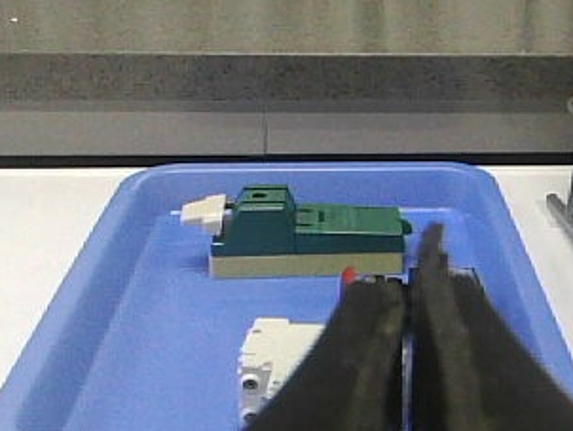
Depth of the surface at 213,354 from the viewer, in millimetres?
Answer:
515 mm
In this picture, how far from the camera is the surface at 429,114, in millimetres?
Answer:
739 mm
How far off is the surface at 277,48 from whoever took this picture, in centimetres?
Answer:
74.1 cm
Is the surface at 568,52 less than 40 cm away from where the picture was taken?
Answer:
no
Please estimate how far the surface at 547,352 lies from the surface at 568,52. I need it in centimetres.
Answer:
34.1 cm
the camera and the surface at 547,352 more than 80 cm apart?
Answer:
no
